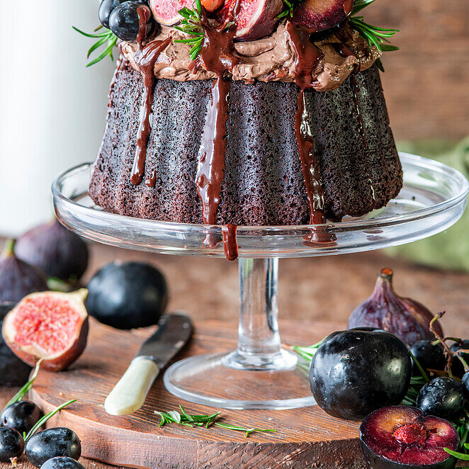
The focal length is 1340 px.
the spot at (336, 201) distance from viewpoint:
28 in.
d(the rosemary sprig at (203, 421), the spot at (336, 201)):
5 in.
the rosemary sprig at (203, 421) distance from viewpoint:
28 in.
the knife with white handle at (149, 363) distance from lens:
30 in.
the spot at (258, 58) range from camera:
27 in.
